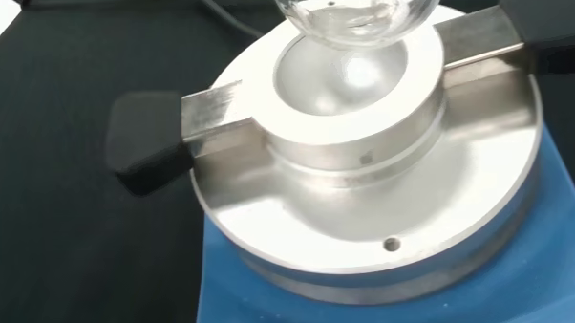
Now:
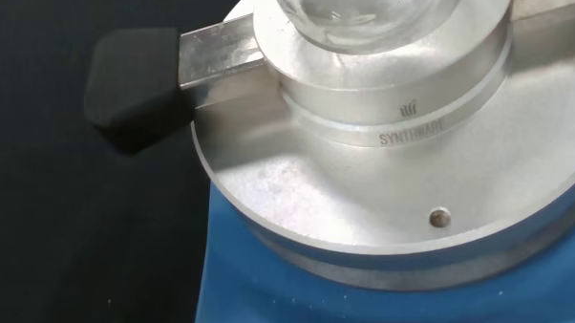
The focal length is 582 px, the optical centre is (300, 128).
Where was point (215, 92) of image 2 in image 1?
[211, 144]
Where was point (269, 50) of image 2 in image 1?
[255, 110]
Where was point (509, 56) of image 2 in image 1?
[444, 116]
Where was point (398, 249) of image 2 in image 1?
[360, 269]
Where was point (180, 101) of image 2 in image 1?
[183, 151]
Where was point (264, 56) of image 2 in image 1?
[251, 116]
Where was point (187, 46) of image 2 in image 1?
[188, 107]
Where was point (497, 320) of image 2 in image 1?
out of view
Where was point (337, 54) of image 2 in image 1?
[311, 116]
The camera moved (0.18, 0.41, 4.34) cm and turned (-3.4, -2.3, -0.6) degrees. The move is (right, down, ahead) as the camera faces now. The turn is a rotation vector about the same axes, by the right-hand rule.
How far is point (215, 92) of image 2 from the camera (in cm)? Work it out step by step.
Match in image 1: (211, 144)
Lens distortion: small
Corrected for the turn = (211, 144) rotated by (3.4, 2.3, 0.6) degrees = (235, 109)
Disparity in x = 235 - 215 = 20 px
Pixels from centre = 235 - 300 = -65 px
Depth = (focal length * move right - pixels from centre * move ahead) / disparity = (582 * 0.18 - (-65) * 4.34) / 20 = (104.76 - (-282.1)) / 20 = 386.86 / 20 = 19.3 cm
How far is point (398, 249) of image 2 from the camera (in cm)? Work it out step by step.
Match in image 1: (360, 269)
Lens distortion: small
Corrected for the turn = (360, 269) rotated by (3.4, 2.3, 0.6) degrees = (382, 234)
Disparity in x = 382 - 398 = -16 px
Pixels from centre = 382 - 300 = 82 px
Depth = (focal length * move right - pixels from centre * move ahead) / disparity = (582 * 0.18 - 82 * 4.34) / (-16) = (104.76 - 355.88) / (-16) = -251.12 / (-16) = 15.7 cm
